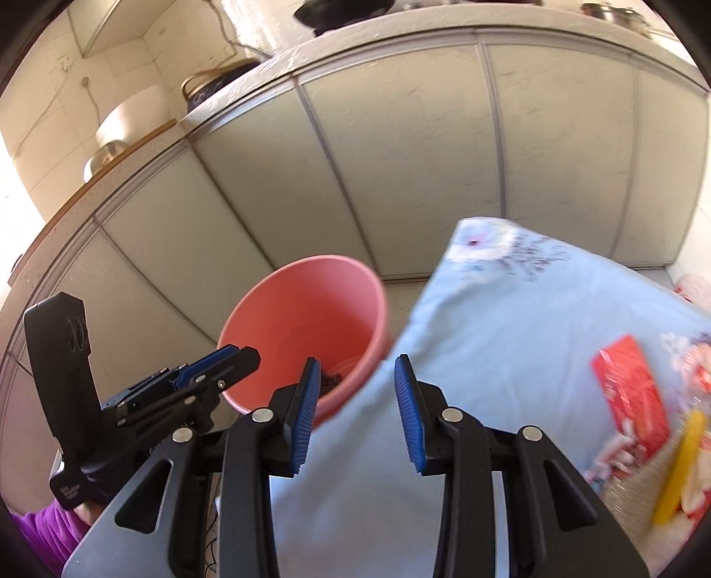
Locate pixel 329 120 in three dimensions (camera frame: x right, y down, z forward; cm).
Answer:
(-6.0, -38.5, 51.4)

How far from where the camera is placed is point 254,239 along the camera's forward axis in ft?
2.855

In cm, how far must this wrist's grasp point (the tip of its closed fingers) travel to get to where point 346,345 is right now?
35.0

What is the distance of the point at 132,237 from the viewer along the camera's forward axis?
469 mm

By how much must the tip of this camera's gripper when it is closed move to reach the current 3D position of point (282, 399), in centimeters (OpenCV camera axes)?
(-2.7, 0.0, -3.9)

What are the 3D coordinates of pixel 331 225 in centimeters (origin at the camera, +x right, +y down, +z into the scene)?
(-7.0, -19.8, 76.0)

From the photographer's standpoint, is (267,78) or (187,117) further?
(187,117)

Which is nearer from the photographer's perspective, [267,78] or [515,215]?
[267,78]

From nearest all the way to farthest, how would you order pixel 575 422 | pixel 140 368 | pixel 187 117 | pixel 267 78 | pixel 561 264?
pixel 575 422
pixel 561 264
pixel 267 78
pixel 140 368
pixel 187 117

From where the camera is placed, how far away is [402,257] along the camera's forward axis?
0.800 m

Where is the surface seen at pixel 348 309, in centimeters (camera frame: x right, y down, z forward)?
(-1.2, 2.0, 40.2)

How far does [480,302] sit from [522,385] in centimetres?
9.0

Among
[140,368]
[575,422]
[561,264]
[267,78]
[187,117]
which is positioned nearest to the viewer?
[575,422]

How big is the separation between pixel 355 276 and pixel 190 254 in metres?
0.550

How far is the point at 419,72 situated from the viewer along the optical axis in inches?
15.29

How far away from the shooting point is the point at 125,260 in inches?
17.95

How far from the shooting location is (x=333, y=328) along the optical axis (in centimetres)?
44.5

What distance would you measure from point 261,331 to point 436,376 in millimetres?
268

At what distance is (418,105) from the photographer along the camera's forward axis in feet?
1.466

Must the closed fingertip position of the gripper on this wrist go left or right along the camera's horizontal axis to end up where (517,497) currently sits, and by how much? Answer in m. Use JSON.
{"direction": "right", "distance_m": 0.043}

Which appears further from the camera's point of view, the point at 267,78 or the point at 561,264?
the point at 267,78

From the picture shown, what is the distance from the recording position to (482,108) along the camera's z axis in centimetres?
41.2

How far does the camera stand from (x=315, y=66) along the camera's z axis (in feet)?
1.350

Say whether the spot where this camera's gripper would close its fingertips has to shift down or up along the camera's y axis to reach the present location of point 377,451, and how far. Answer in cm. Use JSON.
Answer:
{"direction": "down", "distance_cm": 8.7}

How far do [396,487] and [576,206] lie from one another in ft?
2.366

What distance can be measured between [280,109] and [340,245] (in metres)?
0.432

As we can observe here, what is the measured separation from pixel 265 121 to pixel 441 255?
596mm
